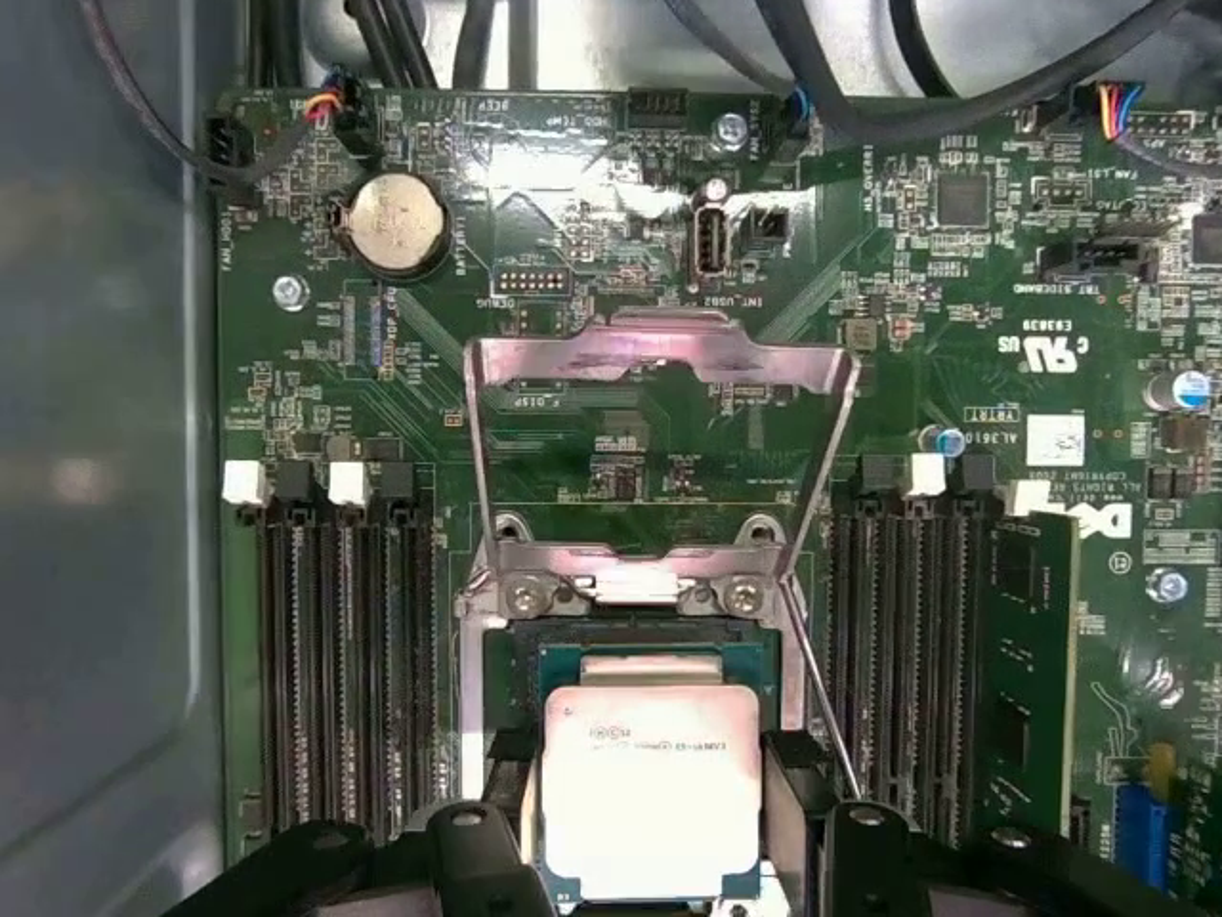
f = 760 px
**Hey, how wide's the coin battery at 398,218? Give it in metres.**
0.021 metres

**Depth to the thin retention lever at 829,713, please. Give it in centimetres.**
17.1 centimetres

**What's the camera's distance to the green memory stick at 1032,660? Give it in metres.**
0.149 metres

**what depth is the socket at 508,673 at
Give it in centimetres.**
16.7 centimetres

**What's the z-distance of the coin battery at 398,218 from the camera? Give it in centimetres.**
16.0 centimetres

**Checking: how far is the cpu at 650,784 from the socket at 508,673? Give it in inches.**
1.6 inches

